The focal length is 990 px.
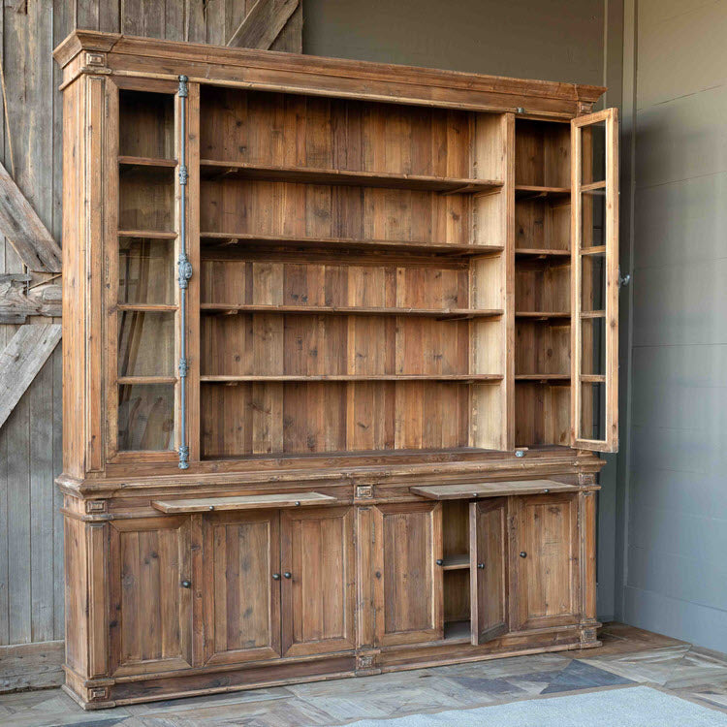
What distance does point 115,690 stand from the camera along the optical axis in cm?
437

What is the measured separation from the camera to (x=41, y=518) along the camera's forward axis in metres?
4.77

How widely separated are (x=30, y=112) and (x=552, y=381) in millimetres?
3072

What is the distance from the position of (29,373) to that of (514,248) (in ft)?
8.25

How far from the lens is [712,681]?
478 cm

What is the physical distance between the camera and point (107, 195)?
4.41 m

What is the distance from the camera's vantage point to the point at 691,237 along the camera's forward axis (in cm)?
554

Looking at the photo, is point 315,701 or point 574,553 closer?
point 315,701

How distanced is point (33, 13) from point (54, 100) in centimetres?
41

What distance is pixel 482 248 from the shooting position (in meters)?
5.16

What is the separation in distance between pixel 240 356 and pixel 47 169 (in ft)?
4.24

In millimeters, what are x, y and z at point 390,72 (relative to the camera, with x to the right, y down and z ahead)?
(131, -1437, 4902)

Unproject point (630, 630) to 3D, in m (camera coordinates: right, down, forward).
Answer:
(1.55, 1.55, 5.76)

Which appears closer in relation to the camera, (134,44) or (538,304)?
(134,44)

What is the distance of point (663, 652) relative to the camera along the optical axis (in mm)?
5297

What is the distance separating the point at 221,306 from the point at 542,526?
2.04m

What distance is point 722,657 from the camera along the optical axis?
520 cm

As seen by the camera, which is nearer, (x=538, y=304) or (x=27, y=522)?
(x=27, y=522)

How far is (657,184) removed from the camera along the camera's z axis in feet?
18.9

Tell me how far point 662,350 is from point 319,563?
2.39m

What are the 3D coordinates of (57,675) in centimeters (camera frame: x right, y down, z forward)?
(-144, 147, 468)
